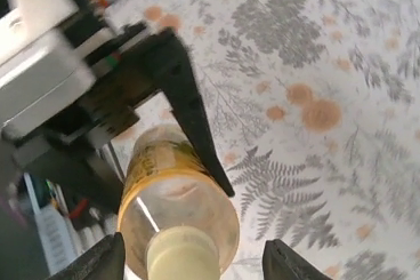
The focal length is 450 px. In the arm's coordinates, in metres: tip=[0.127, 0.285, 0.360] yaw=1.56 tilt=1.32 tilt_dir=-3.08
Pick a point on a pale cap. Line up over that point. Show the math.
Pale cap: at (182, 265)
Where the gripper would land: (217, 273)
Offset right in the image ≈ -0.014 m
Offset up in the image ≈ 0.003 m
Image right, in the arm's axes = (cos(yaw), sin(yaw)) = (cos(1.56), sin(1.56)) = (0.011, 1.000)
Image up, in the arm's axes = (-sin(yaw), cos(yaw)) = (-1.000, 0.011)
Move = offset right · image right + offset up · image up = -0.014 · (0.011, 1.000) + 0.003 · (-1.000, 0.011) = (-0.003, -0.014) m
Target = tip + move = (0.127, 0.285) + (-0.003, -0.014) = (0.124, 0.271) m
Distance to move = √((-0.003)² + (-0.014)²) = 0.014 m
Already lined up (within 0.02 m)? 0.014 < 0.02, so yes
